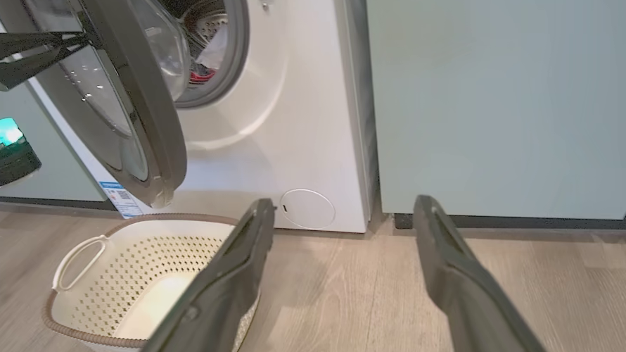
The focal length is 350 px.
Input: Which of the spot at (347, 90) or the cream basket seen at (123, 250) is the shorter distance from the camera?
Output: the spot at (347, 90)
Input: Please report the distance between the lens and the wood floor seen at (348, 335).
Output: 22.0 inches
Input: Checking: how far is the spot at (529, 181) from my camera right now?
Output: 20.8 inches
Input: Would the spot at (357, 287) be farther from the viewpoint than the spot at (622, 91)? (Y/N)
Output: Y
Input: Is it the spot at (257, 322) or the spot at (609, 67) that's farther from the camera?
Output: the spot at (257, 322)
